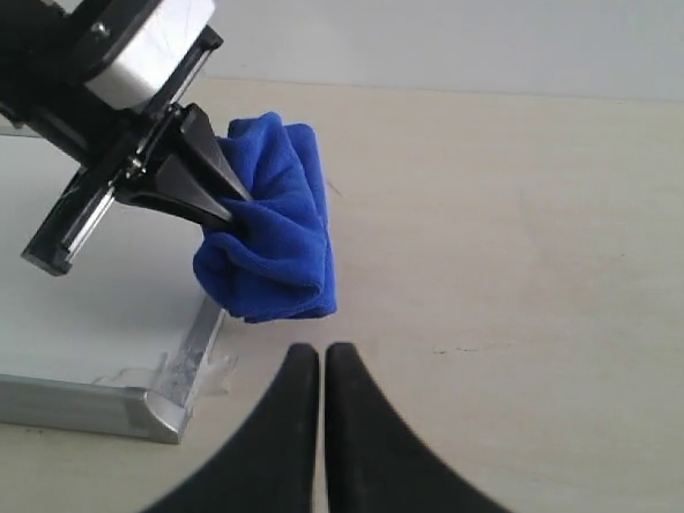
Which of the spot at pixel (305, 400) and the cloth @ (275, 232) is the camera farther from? the cloth @ (275, 232)
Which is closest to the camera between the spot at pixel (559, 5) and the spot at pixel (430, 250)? the spot at pixel (430, 250)
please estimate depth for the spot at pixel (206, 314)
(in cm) 36.1 centimetres
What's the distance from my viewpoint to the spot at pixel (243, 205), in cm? 29.5 centimetres
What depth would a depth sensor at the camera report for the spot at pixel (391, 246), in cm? 42.1 centimetres
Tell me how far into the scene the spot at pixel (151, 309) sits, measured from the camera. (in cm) 36.6 centimetres
